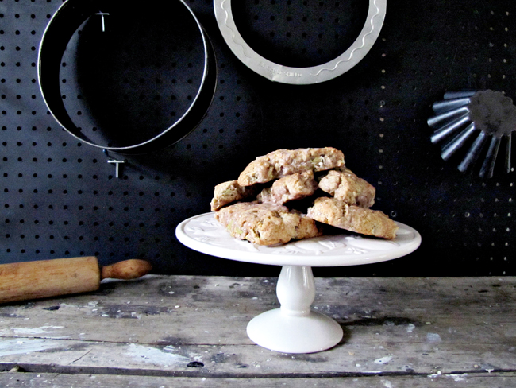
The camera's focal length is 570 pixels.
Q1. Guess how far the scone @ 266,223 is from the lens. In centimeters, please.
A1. 60.9 centimeters.

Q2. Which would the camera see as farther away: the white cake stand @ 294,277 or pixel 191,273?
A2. pixel 191,273

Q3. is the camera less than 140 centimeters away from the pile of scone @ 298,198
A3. yes

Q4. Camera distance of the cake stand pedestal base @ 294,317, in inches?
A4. The depth is 27.1 inches.

